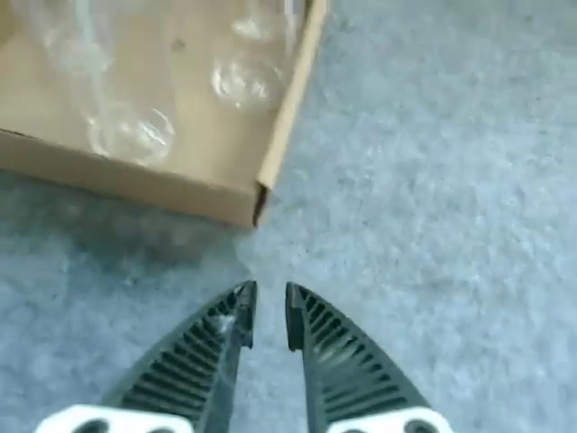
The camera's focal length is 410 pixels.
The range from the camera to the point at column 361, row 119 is 21.1 centimeters.
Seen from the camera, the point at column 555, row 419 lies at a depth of 16.2 centimeters.
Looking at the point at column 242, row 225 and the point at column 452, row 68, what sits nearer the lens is the point at column 242, row 225.
